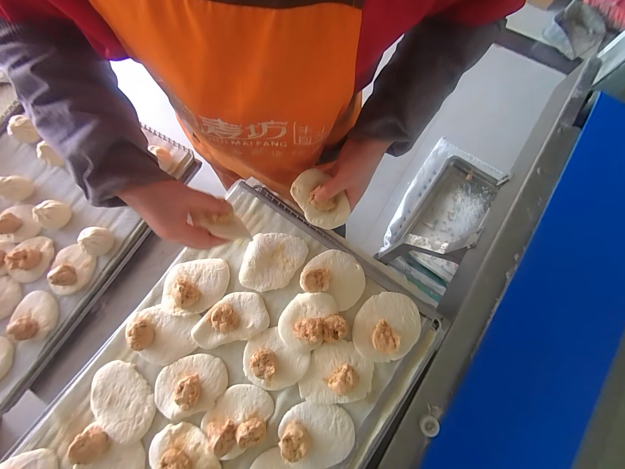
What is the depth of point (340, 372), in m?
0.368
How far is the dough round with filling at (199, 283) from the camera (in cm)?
42.3
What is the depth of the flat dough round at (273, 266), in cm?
43.8
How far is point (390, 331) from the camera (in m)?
0.387
